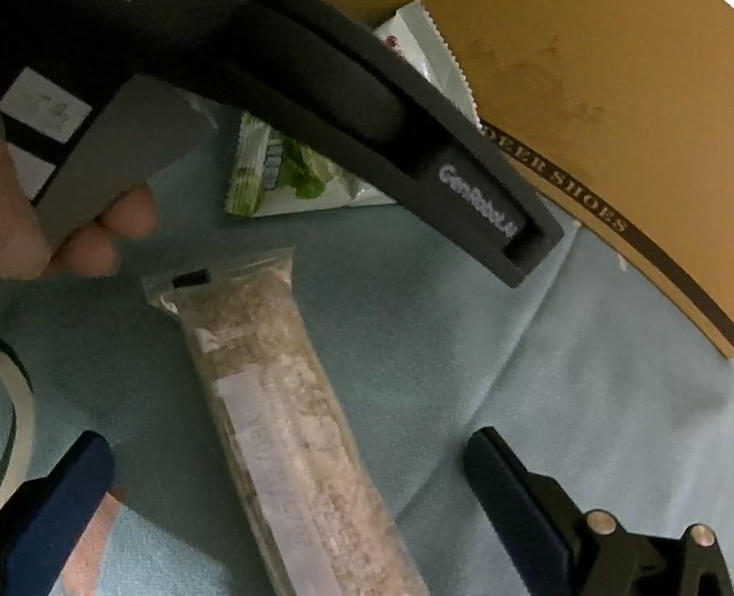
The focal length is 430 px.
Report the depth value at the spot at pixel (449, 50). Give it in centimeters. about 14.7 centimeters
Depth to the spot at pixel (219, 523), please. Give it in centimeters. about 9.5 centimeters
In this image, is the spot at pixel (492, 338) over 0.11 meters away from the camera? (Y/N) Y
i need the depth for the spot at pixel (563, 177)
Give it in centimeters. about 16.3 centimeters
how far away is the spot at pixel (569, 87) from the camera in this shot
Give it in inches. about 5.2 inches
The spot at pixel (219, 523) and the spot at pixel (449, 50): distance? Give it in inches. about 7.1 inches
